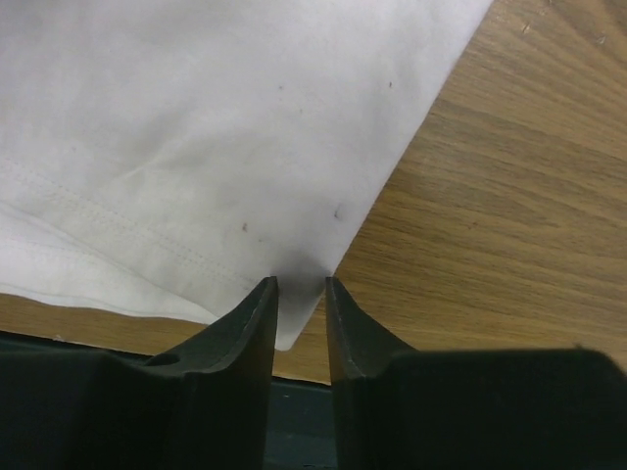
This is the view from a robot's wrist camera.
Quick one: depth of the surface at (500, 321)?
18.0 cm
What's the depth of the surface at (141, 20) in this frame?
10.7 cm
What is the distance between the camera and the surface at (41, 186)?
12.6 cm
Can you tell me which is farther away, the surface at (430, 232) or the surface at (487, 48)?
the surface at (430, 232)
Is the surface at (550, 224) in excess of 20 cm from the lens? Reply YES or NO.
NO
